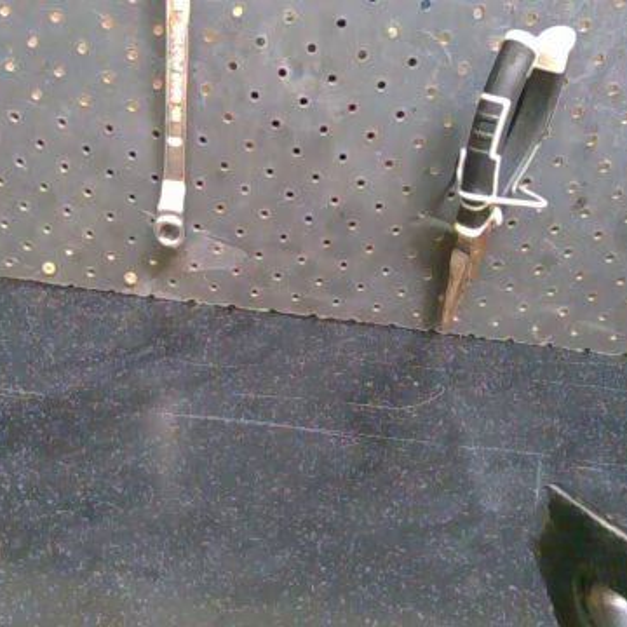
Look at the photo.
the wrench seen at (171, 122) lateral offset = 6 cm to the left
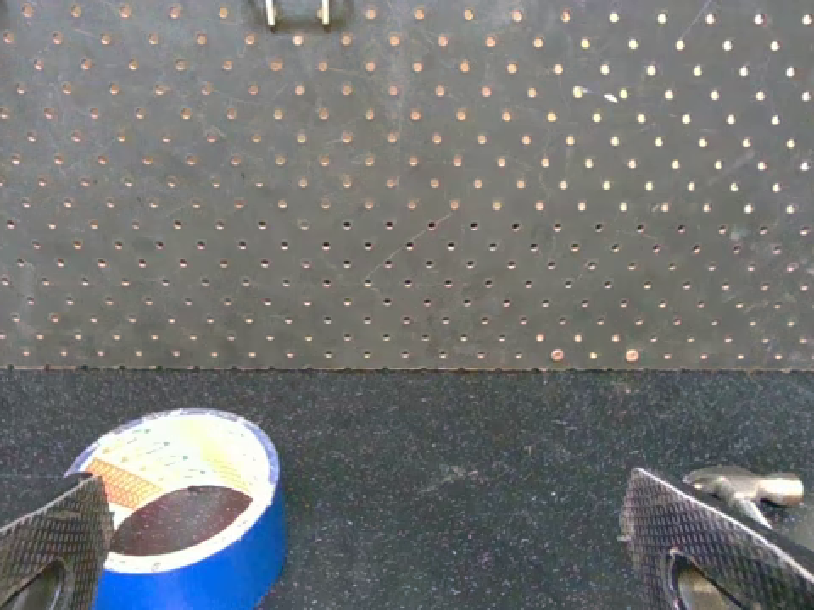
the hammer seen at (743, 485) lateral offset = 19 cm to the right
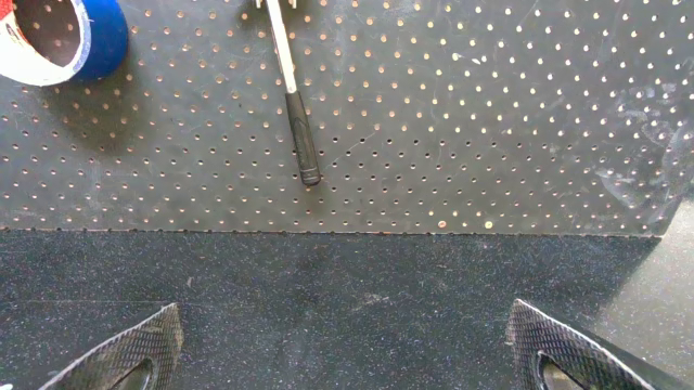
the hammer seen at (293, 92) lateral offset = 5 cm to the left
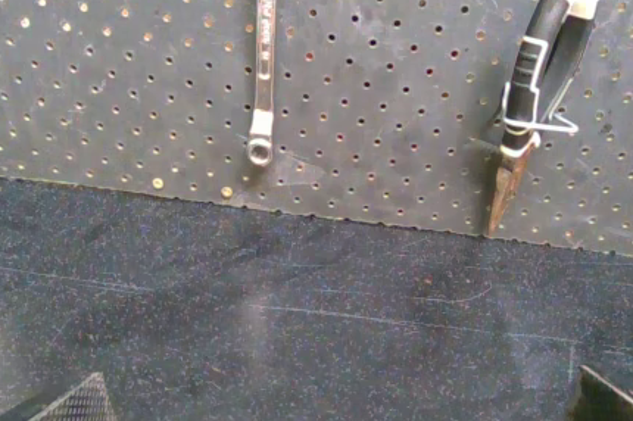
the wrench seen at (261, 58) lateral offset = 6 cm to the left
